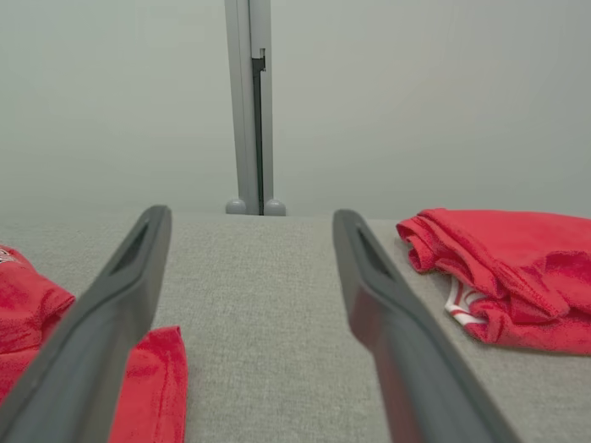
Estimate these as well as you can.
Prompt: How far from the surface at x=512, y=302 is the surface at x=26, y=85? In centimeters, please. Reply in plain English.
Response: The 3D distance between the surface at x=26, y=85 and the surface at x=512, y=302 comes to 76.0 centimeters.

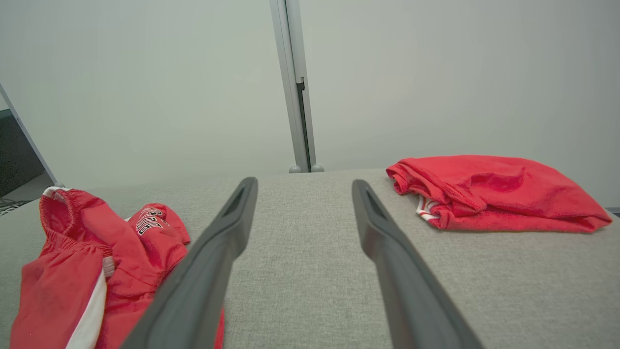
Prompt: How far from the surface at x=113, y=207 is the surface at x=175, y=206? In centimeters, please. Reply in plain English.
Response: The 3D distance between the surface at x=175, y=206 and the surface at x=113, y=207 comes to 12.5 centimeters.

